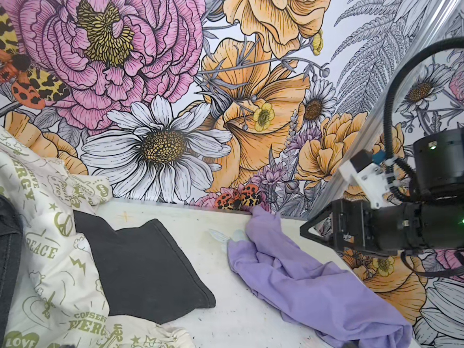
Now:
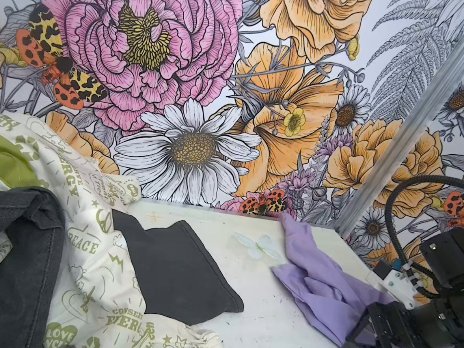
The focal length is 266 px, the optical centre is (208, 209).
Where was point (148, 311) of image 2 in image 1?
[114, 312]
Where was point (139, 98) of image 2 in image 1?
[104, 95]
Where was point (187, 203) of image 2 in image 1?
[160, 201]
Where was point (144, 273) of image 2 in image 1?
[112, 275]
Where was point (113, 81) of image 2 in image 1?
[75, 79]
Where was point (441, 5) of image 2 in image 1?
[398, 1]
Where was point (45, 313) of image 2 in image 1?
[3, 322]
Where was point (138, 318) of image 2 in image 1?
[101, 321]
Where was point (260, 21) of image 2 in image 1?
[224, 16]
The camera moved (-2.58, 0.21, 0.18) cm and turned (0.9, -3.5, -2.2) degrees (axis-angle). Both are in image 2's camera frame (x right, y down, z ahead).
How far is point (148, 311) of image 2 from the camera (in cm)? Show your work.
Same point in image 1: (114, 312)
Lens distortion: small, but non-square pixels can throw off triangulation
Estimated depth: about 36.7 cm
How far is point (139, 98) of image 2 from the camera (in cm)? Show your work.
Same point in image 1: (104, 95)
Lens distortion: small, but non-square pixels can throw off triangulation
Estimated depth: about 53.4 cm
